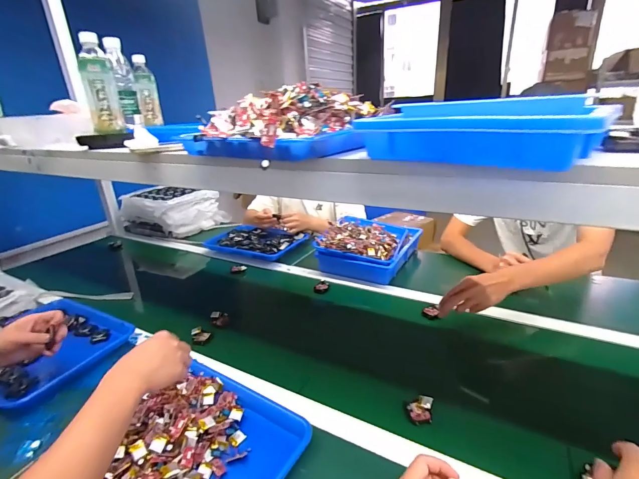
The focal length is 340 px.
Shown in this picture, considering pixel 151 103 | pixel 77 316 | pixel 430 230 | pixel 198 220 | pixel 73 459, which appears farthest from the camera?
pixel 430 230

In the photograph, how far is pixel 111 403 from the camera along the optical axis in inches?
15.57

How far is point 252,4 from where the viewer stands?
2.377 meters

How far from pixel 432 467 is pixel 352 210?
97.2 centimetres

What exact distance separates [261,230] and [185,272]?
36.7 centimetres

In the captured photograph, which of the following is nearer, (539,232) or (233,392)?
(233,392)

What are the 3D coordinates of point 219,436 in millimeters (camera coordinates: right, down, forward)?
(-150, 298, 505)

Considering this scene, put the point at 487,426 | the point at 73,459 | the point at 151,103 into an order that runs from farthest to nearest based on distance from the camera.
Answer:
the point at 151,103 > the point at 487,426 > the point at 73,459

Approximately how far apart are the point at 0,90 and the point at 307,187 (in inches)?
49.32

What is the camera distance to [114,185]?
1.305m

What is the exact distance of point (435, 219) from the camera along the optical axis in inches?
94.97

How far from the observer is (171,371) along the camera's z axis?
486 millimetres

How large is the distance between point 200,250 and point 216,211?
278 mm

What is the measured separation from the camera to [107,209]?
4.360ft

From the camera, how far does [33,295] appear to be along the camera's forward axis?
0.870 metres

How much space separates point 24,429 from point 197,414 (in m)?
0.306

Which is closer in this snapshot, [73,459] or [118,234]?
[73,459]

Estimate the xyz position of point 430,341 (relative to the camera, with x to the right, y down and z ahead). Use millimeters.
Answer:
(262, 242, 791)

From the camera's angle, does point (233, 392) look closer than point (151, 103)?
Yes

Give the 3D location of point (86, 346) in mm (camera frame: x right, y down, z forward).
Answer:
(-510, 235, 733)

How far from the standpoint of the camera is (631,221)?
297 millimetres

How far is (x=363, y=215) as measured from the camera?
50.51 inches

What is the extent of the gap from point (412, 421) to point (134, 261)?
1.294m
